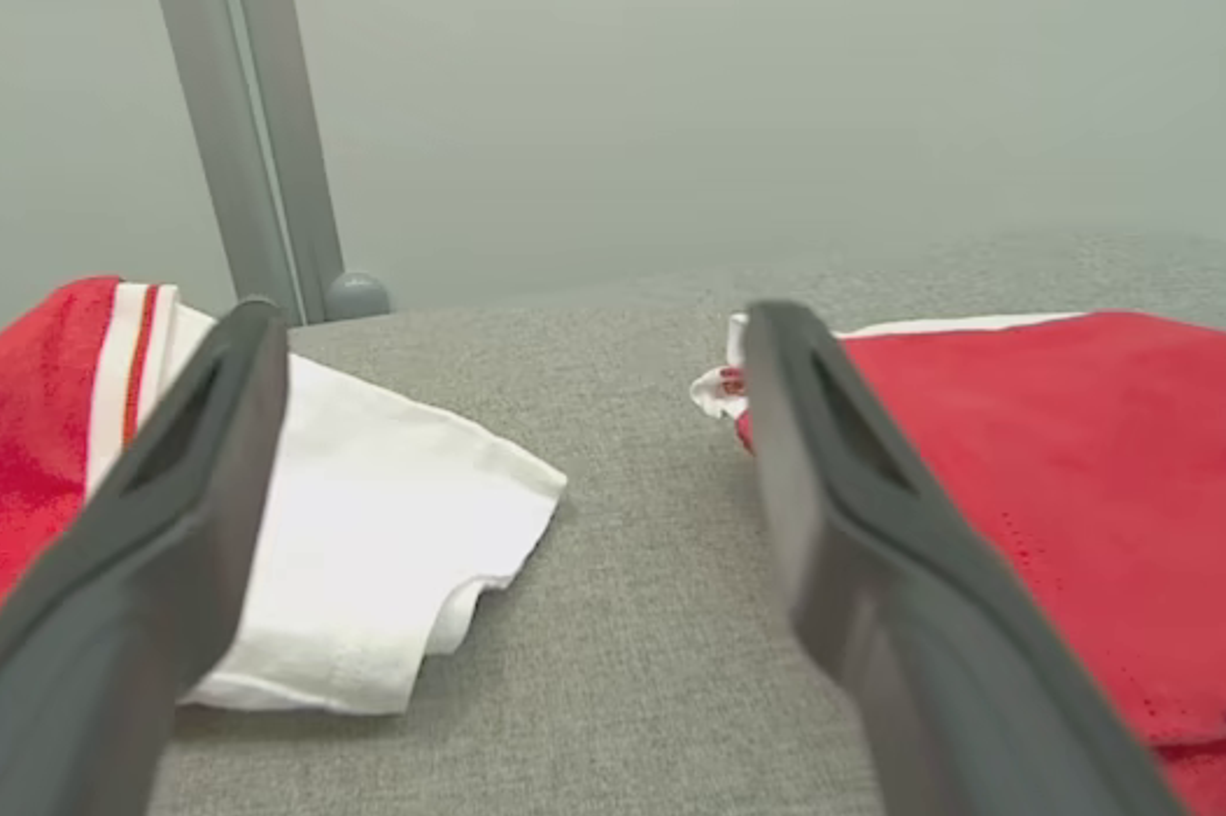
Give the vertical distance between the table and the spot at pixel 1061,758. 15.2 cm.
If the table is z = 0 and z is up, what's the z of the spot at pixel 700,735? 0.0 cm.
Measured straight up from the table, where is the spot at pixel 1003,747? 15.1 cm.
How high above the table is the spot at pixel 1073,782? 15.1 cm.
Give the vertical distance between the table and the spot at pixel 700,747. 0.0 cm.
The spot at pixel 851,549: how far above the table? 15.2 cm.
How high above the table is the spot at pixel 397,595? 2.1 cm.
